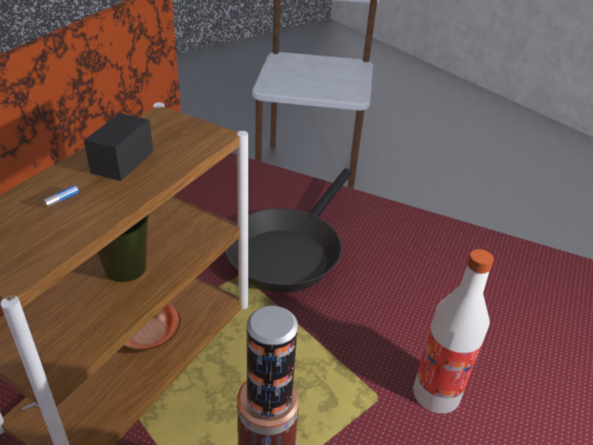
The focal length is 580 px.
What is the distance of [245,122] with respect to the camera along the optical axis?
9.525 ft

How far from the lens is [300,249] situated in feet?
4.023

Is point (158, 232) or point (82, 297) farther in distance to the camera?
point (158, 232)

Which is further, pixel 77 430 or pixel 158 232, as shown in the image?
pixel 158 232

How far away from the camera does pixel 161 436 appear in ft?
2.861

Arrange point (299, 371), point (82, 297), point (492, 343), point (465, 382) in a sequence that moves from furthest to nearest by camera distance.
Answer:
1. point (492, 343)
2. point (299, 371)
3. point (465, 382)
4. point (82, 297)

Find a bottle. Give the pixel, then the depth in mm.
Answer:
(454,339), 830 mm

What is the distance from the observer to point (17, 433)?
2.759ft

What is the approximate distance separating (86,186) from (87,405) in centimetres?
36.6

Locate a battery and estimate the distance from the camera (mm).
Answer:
[60,196], 706 mm

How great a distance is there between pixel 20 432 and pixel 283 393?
46.4 centimetres

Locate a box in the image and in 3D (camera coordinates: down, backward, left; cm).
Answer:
(119, 146), at (-9.7, -72.8, 22.6)

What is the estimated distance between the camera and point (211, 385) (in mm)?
950

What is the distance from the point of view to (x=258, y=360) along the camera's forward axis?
0.600 m

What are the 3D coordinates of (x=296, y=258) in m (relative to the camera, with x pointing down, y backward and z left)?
(0.074, -1.204, -0.001)

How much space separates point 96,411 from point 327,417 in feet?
1.181

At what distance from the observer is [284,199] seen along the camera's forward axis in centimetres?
137.2

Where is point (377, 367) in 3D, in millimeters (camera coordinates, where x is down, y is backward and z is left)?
(249, -999, -138)

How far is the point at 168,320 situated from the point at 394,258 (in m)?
0.491

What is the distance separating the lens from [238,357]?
999 millimetres

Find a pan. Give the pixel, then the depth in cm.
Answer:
[291,245], 123.4 cm
